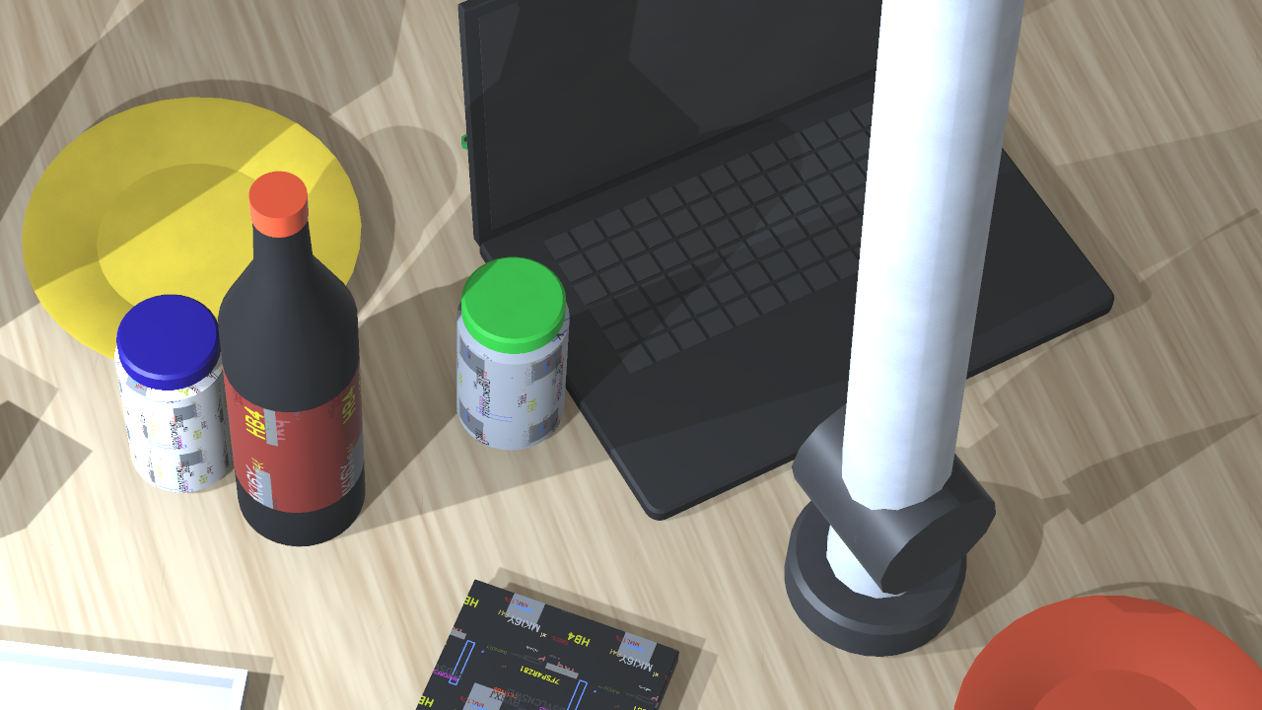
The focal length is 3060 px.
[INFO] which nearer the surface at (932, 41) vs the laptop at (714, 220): surface at (932, 41)
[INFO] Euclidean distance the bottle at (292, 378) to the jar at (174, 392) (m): 0.11
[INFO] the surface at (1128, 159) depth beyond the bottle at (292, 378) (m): 0.34
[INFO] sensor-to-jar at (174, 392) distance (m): 1.73
